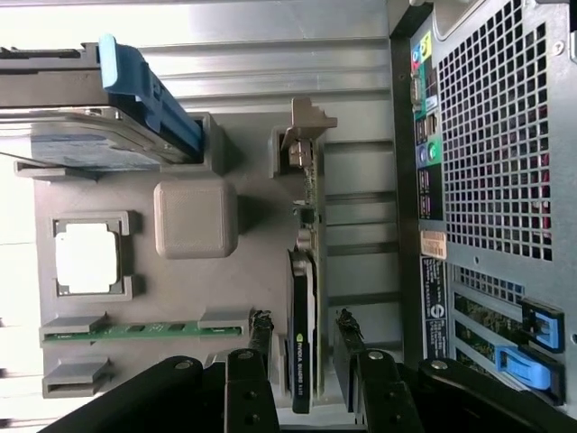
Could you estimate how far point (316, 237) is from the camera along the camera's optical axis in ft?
0.637

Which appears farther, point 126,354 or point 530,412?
point 126,354

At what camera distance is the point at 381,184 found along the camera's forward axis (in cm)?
27.7

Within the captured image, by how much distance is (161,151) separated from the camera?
192 millimetres

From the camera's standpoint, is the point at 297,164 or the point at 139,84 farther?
the point at 297,164

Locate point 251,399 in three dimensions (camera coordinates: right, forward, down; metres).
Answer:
(-0.008, 0.084, 0.042)

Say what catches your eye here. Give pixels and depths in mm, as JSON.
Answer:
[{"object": "gpu", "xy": [302, 348], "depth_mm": 199}, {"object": "computer case", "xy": [487, 135], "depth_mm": 177}, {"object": "grey tray", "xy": [181, 297], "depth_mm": 270}]

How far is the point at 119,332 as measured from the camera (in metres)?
0.250

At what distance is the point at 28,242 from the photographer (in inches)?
10.65

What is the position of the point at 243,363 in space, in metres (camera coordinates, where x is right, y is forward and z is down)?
(-0.012, 0.099, 0.040)

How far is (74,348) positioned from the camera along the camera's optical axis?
267mm

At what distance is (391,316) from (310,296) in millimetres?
114

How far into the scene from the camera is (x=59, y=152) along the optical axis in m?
0.180

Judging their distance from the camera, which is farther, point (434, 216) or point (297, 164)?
point (434, 216)

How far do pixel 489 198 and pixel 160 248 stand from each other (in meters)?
0.157

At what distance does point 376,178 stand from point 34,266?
0.897 feet

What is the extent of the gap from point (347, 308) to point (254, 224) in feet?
0.323

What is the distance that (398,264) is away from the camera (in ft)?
0.885
